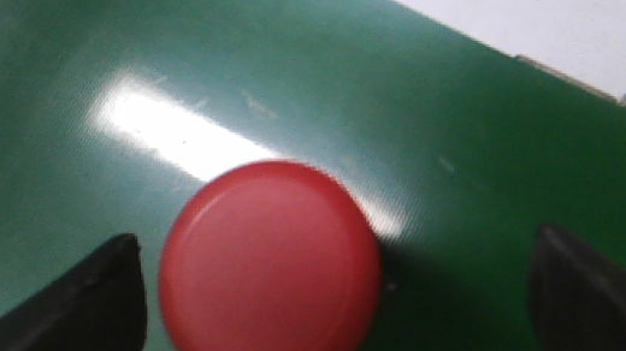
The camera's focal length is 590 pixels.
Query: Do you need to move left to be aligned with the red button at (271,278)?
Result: yes
